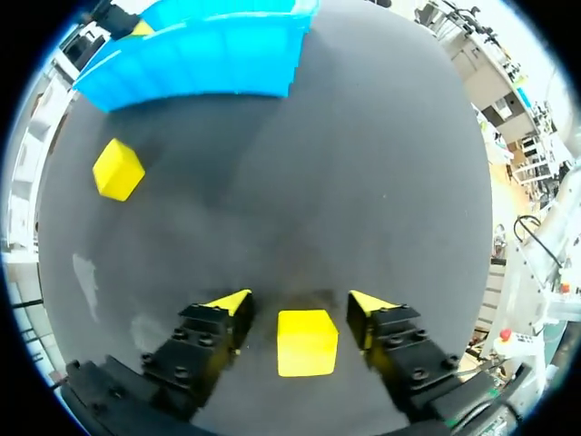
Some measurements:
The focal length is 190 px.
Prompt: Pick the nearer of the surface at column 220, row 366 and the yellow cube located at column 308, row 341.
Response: the surface at column 220, row 366

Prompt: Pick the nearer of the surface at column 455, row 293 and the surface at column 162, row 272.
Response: the surface at column 162, row 272

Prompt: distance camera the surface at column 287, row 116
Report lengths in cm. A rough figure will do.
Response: approximately 12 centimetres

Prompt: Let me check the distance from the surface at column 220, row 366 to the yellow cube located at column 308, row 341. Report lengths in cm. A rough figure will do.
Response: approximately 4 centimetres

